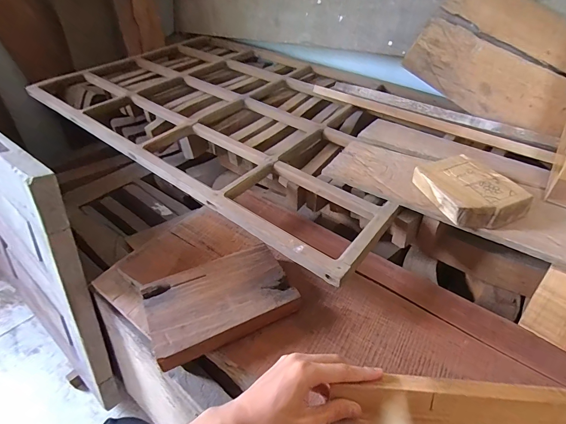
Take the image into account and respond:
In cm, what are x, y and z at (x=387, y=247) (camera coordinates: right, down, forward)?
(24.7, 8.4, 74.5)

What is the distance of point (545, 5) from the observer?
0.669m

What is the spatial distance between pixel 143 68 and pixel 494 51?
3.713 ft

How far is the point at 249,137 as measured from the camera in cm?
87.4

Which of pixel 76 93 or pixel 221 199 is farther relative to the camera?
pixel 76 93

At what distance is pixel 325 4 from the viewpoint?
3.263 feet

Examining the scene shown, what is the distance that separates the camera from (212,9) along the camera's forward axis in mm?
1260

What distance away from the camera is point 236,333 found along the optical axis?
0.499 metres

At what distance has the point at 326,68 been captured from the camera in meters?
1.085

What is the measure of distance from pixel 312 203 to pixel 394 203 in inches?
7.78

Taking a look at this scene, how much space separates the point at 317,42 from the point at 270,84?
238mm

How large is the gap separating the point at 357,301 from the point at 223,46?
115.9 centimetres

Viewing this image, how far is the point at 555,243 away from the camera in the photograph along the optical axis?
0.488 m

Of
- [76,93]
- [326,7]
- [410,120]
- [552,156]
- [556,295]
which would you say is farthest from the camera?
[76,93]

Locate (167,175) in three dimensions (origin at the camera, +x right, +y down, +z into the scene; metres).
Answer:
(-0.239, -0.077, 0.705)

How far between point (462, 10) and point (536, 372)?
2.601 feet

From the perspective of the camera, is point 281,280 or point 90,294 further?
point 90,294

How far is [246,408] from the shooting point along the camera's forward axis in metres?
0.320

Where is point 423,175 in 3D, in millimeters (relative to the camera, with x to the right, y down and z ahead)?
(261, -67, 578)

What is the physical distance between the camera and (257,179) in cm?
71.4

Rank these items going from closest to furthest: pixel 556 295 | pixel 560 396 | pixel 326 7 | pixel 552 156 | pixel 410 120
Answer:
pixel 560 396
pixel 556 295
pixel 552 156
pixel 410 120
pixel 326 7

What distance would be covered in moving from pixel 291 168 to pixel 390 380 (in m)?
0.479

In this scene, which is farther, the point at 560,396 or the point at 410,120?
the point at 410,120
